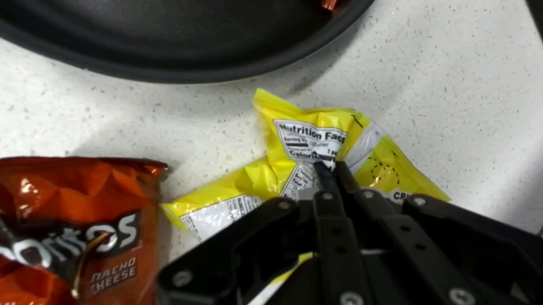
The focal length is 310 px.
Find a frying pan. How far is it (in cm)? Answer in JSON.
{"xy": [182, 46], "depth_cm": 18.8}
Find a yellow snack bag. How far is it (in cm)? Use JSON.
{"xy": [288, 165], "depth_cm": 18.7}
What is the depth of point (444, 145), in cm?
28.0
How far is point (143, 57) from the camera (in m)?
0.178
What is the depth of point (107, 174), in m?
0.162
